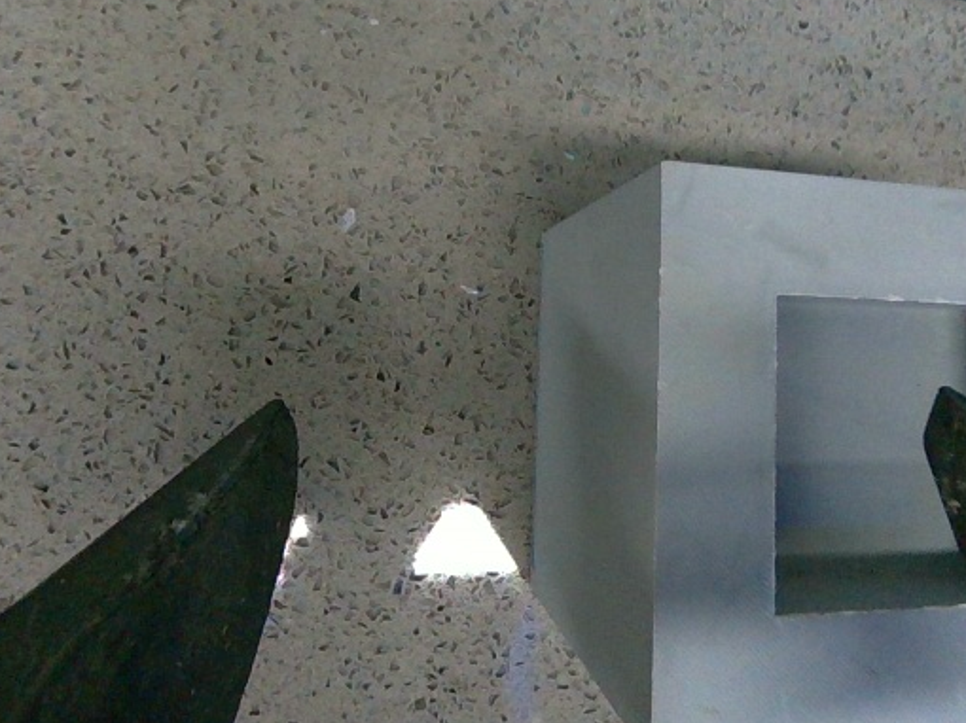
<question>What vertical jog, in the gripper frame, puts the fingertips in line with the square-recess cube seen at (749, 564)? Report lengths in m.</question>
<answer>down: 0.026 m</answer>
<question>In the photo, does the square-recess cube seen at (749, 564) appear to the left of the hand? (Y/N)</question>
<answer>N</answer>
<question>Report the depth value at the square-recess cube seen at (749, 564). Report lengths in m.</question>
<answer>~0.113 m</answer>
